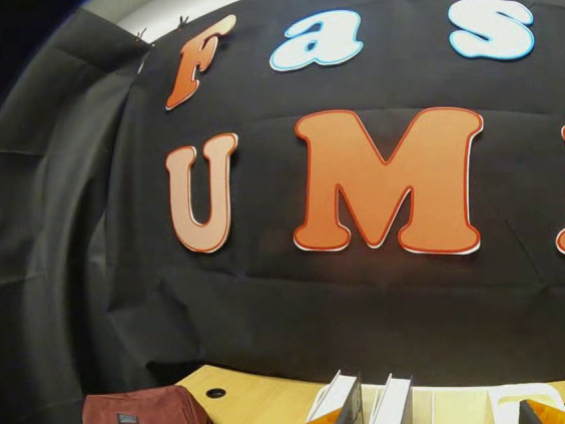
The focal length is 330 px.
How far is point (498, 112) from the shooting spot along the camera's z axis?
451 millimetres

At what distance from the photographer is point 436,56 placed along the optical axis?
520 mm

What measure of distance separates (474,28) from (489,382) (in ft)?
2.948

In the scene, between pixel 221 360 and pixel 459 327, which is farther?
pixel 221 360

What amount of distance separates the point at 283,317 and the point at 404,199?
385 millimetres

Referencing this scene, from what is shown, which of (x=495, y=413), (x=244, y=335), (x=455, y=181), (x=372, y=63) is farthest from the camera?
(x=244, y=335)

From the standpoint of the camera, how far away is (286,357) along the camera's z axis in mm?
705

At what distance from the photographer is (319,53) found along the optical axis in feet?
2.116

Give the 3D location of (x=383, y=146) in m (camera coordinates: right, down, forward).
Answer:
(0.169, -0.134, 0.546)

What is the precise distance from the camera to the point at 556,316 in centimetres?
41.6

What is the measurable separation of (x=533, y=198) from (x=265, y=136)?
53.4 cm

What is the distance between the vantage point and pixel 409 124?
525mm

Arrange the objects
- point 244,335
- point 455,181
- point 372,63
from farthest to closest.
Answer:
point 244,335 > point 372,63 > point 455,181

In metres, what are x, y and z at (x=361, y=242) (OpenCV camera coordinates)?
(0.143, 0.062, 0.572)

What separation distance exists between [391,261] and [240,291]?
35.6cm

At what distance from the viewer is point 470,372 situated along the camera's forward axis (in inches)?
20.47

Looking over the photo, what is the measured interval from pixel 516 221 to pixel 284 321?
0.531m

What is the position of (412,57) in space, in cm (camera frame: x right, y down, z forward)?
(21.1, -35.9, 54.3)

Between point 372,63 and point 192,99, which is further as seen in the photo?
point 192,99

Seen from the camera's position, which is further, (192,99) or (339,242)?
(192,99)

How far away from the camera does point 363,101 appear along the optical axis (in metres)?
0.576

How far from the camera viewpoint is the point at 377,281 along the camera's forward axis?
0.569 metres

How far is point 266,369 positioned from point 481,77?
884mm
